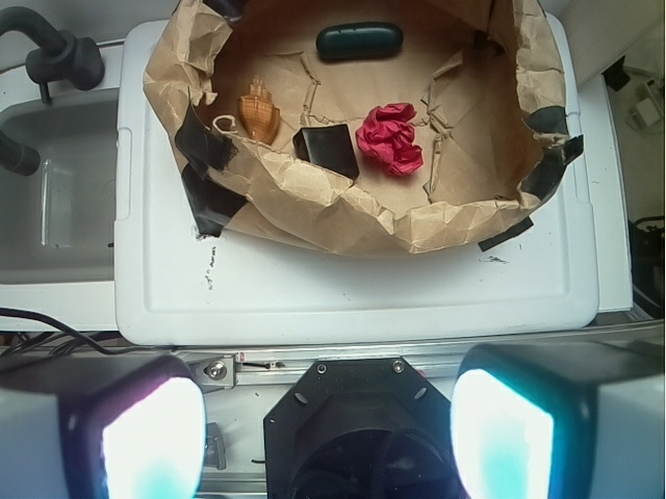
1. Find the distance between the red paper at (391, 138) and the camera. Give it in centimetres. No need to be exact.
26 centimetres or so.
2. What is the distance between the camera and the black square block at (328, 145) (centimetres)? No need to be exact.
Looks like 27 centimetres.
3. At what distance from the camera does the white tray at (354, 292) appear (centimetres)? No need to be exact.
That's 28 centimetres.
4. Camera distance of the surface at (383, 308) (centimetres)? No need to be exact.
28 centimetres from the camera.
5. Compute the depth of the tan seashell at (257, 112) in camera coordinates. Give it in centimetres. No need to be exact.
The camera is 28 centimetres from the tan seashell at (257, 112).
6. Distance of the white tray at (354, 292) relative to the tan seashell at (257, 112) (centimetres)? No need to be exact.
They're about 17 centimetres apart.
